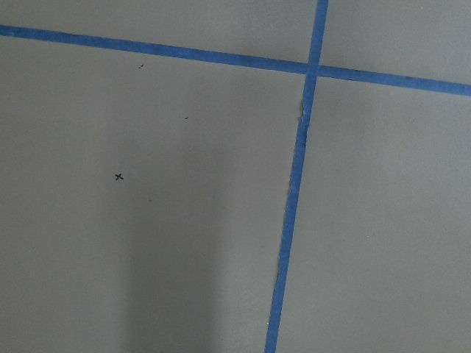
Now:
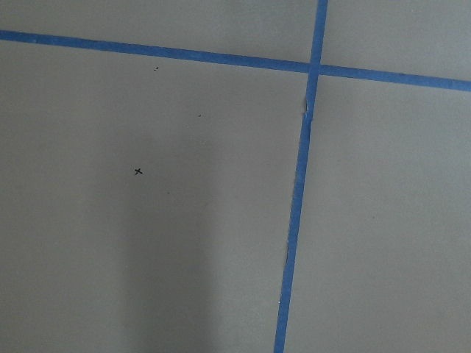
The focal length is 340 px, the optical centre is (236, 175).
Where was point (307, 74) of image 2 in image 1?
[304, 75]
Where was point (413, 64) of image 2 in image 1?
[422, 67]
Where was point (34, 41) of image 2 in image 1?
[12, 34]
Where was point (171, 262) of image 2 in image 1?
[152, 276]
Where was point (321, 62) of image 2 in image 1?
[320, 63]
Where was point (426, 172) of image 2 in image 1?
[433, 185]
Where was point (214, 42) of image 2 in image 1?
[204, 38]
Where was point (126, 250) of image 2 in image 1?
[104, 261]
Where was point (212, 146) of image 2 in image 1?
[199, 151]
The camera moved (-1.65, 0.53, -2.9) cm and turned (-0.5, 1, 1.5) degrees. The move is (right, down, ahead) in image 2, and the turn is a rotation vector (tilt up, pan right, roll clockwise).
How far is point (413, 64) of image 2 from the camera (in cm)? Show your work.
Same point in image 1: (422, 67)
Lens distortion: small
With the camera's turn undone = (422, 67) rotated by (0.5, -1, -1.5) degrees = (412, 60)
Shift in y = 60 - 64 = -4 px, too small to triangulate
Estimated depth ≈ 34.8 cm
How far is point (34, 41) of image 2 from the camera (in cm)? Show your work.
Same point in image 1: (12, 34)
Lens distortion: small
With the camera's turn undone = (12, 34) rotated by (0.5, -1, -1.5) degrees = (-1, 35)
Shift in x = -1 - 34 = -35 px
Pixels from centre = -1 - 236 = -237 px
Depth = (focal length × move right - pixels from centre × move ahead) / shift = (340 × (-1.65) - (-237) × (-2.9)) / (-35) = (-561 - 687.3) / (-35) = -1248.3 / (-35) = 35.7 cm
